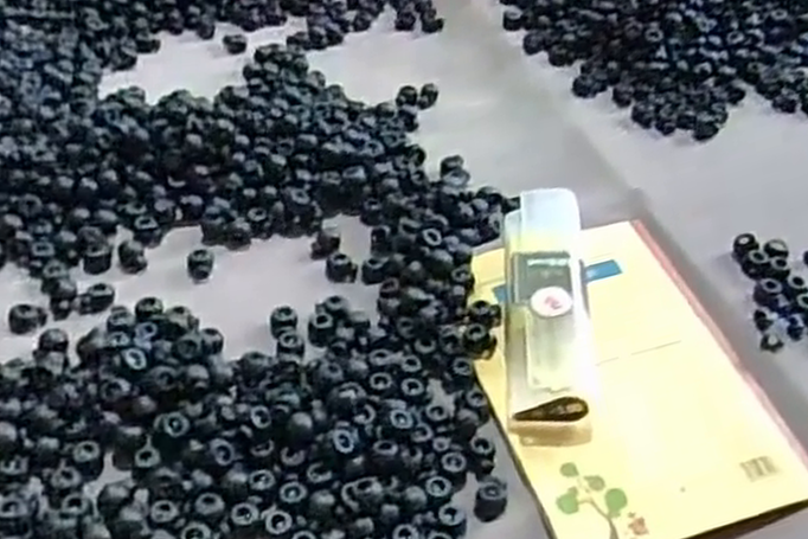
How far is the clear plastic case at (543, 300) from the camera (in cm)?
51.6
